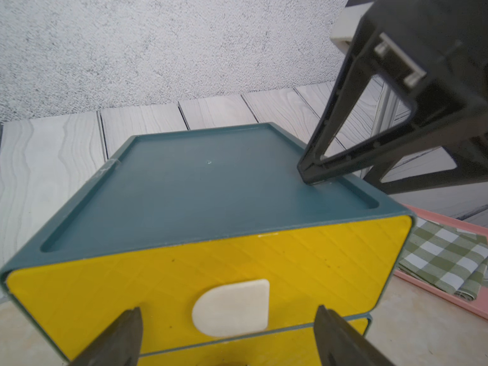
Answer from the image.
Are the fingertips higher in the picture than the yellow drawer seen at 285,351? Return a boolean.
True.
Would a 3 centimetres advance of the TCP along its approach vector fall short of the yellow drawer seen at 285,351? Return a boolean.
False
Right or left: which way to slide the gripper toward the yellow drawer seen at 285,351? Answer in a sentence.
In this image, the yellow drawer seen at 285,351 sits on the gripper's right.
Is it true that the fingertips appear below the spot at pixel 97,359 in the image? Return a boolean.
False.
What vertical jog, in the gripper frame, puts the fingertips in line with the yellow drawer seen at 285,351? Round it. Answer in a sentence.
In the gripper's frame, the yellow drawer seen at 285,351 sits relative to its pointing line, up or down, at 6 centimetres down.
